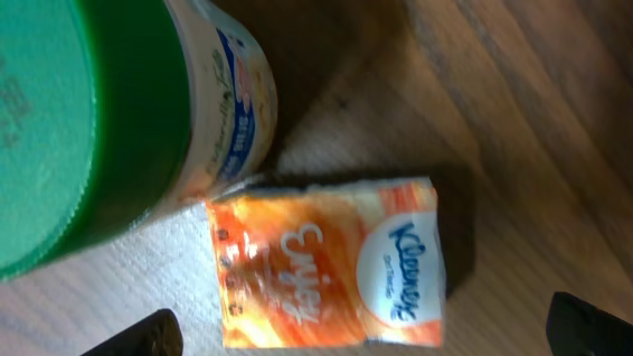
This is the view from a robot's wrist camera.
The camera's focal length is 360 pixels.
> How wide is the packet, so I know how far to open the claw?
0.069 meters
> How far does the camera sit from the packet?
0.108 meters
